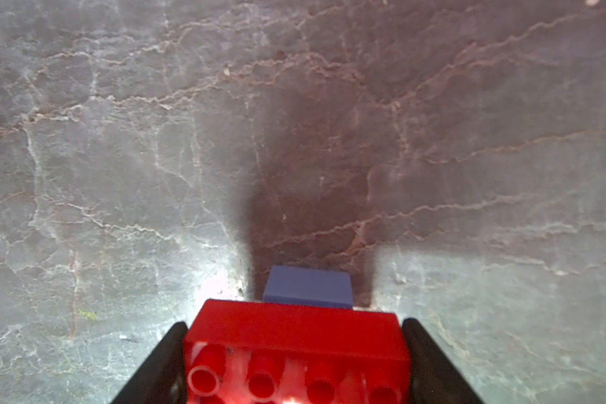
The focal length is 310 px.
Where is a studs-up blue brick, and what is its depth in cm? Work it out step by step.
Location: (300, 287)
Edge pixels: (267, 283), (352, 290)
Span in pixels = √((352 − 267)² + (290 − 283)²) = 85 px
Physical span ≈ 3.1 cm
Depth = focal length × physical span / span in pixels = 310 × 3.1 / 85 = 11.3 cm
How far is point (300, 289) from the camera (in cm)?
11.0
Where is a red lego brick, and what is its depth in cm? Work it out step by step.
Location: (297, 374)
Edge pixels: (186, 371), (409, 377)
Span in pixels = √((409 − 186)² + (377 − 371)²) = 223 px
Physical span ≈ 5.9 cm
Depth = focal length × physical span / span in pixels = 310 × 5.9 / 223 = 8.2 cm
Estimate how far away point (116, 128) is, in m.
0.121
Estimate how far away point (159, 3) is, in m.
0.110
